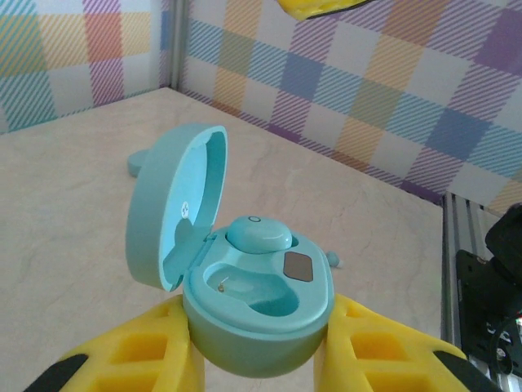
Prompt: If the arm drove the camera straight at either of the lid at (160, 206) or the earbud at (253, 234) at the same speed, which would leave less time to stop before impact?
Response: the lid

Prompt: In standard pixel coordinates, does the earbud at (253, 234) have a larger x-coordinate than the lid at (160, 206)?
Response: yes

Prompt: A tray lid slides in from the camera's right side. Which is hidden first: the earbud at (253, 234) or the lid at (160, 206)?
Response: the earbud

